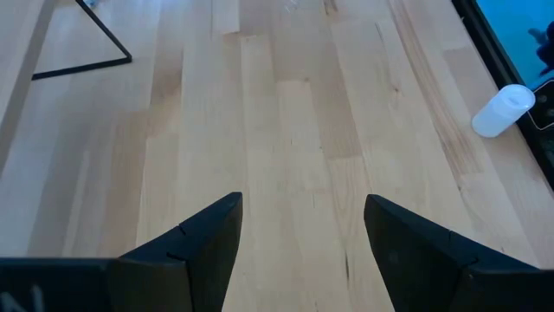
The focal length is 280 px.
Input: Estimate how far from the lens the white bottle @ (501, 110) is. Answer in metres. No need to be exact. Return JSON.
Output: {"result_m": 0.29}
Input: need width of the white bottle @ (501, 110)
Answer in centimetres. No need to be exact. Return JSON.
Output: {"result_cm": 3}
